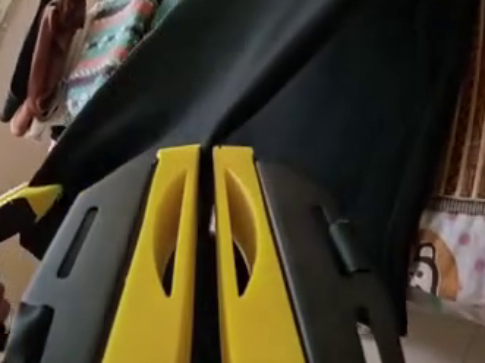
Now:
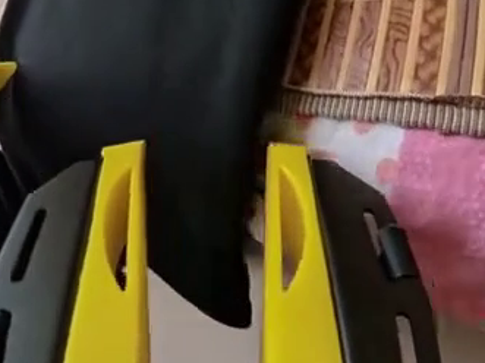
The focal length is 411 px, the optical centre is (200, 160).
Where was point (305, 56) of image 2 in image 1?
[453, 176]
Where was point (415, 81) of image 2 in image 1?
out of view
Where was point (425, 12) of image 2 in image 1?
out of view
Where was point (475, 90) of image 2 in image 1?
out of view
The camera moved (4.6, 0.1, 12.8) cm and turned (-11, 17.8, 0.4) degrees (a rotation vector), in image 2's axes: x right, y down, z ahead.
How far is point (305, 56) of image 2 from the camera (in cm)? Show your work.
In image 1: (453, 176)
Lens distortion: too large to triangulate
Depth ≈ 16.7 cm
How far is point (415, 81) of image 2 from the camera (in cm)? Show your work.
In image 1: out of view, so can't triangulate
Depth ≈ 13.3 cm
